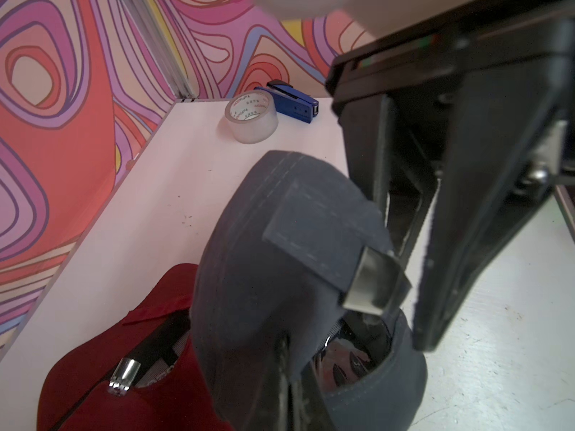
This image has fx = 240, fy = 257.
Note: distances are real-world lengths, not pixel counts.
> What's the length of the vector from point x=268, y=121 to point x=170, y=374? Tell me briefly.
Between point x=268, y=121 and point x=170, y=374, the distance is 39.0 centimeters.
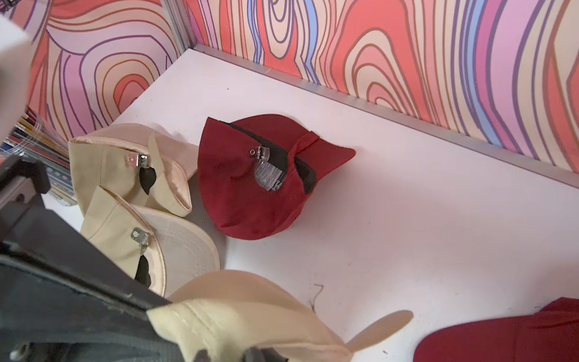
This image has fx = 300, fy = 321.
> What's the length of the vector from point x=86, y=243 to point x=126, y=83? Tell me briefly.
Between point x=86, y=243 and point x=126, y=83, the distance is 64.0 centimeters.
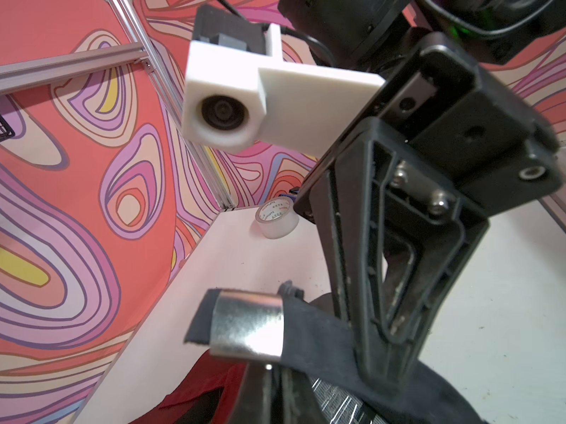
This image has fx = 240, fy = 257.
> What's the length of the vector from point x=174, y=80 to point x=71, y=225? Tell me briefly.
Between point x=174, y=80 and point x=71, y=225, the distance is 42.4 centimeters.
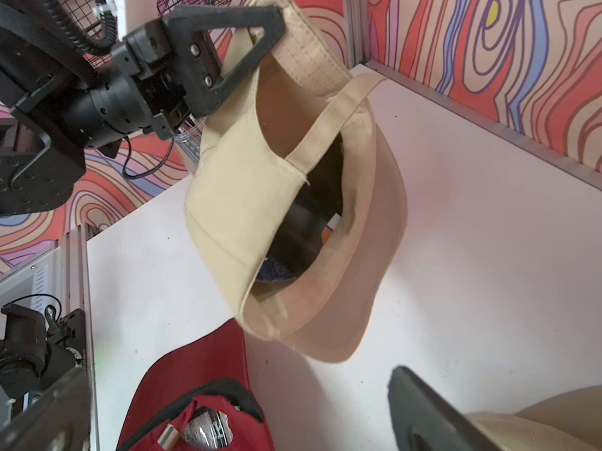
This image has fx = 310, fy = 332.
> What's the length of the vector from point x=513, y=261 to point x=182, y=58? Tell me briefly.
Between point x=513, y=261 and point x=182, y=58, the distance is 42.6 centimeters.
